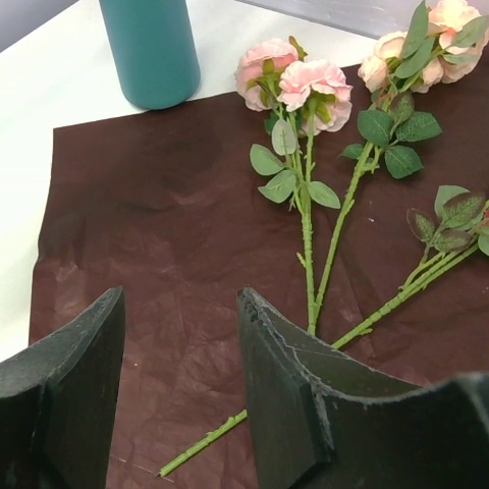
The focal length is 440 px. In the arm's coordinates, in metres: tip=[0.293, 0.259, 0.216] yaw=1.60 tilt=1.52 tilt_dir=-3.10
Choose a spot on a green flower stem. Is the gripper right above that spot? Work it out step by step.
Green flower stem: at (214, 435)
Going straight down, the gripper lands at: (231, 436)
Gap right in the picture: about -0.012 m
Gap up in the picture: about 0.000 m
Picture right, in the arm's axes = (cos(yaw), sin(yaw)) = (cos(1.60), sin(1.60)) = (-0.029, 1.000)
Picture up, in the arm's axes = (-sin(yaw), cos(yaw)) = (-1.000, -0.029)
Move = gap right * picture right + gap up * picture up = -0.012 * (-0.029, 1.000) + 0.000 * (-1.000, -0.029) = (0.000, -0.012) m
New position = tip + move = (0.293, 0.259) + (0.000, -0.012) = (0.293, 0.247) m
Length of the move = sqrt(0.000^2 + (-0.012)^2) = 0.012 m
Lined up (within 0.02 m)? 0.012 < 0.02, so yes
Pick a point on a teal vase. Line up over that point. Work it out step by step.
Teal vase: at (149, 30)
Going straight down, the gripper lands at: (231, 436)
Gap right in the picture: about -0.051 m
Gap up in the picture: about 0.371 m
Picture right, in the arm's axes = (cos(yaw), sin(yaw)) = (cos(1.60), sin(1.60)) = (-0.029, 1.000)
Picture up, in the arm's axes = (-sin(yaw), cos(yaw)) = (-1.000, -0.029)
Move = gap right * picture right + gap up * picture up = -0.051 * (-0.029, 1.000) + 0.371 * (-1.000, -0.029) = (-0.370, -0.062) m
New position = tip + move = (0.293, 0.259) + (-0.370, -0.062) = (-0.077, 0.197) m
Length of the move = sqrt((-0.370)^2 + (-0.062)^2) = 0.375 m
Lined up before moving (within 0.02 m)? 0.375 >= 0.02, so no
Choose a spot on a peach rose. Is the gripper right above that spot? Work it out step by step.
Peach rose: at (311, 76)
Going straight down, the gripper lands at: (231, 436)
Gap right in the picture: about 0.104 m
Gap up in the picture: about 0.314 m
Picture right, in the arm's axes = (cos(yaw), sin(yaw)) = (cos(1.60), sin(1.60)) = (-0.029, 1.000)
Picture up, in the arm's axes = (-sin(yaw), cos(yaw)) = (-1.000, -0.029)
Move = gap right * picture right + gap up * picture up = 0.104 * (-0.029, 1.000) + 0.314 * (-1.000, -0.029) = (-0.317, 0.095) m
New position = tip + move = (0.293, 0.259) + (-0.317, 0.095) = (-0.024, 0.354) m
Length of the move = sqrt((-0.317)^2 + 0.095^2) = 0.331 m
Lined up (within 0.02 m)? 0.331 >= 0.02, so no
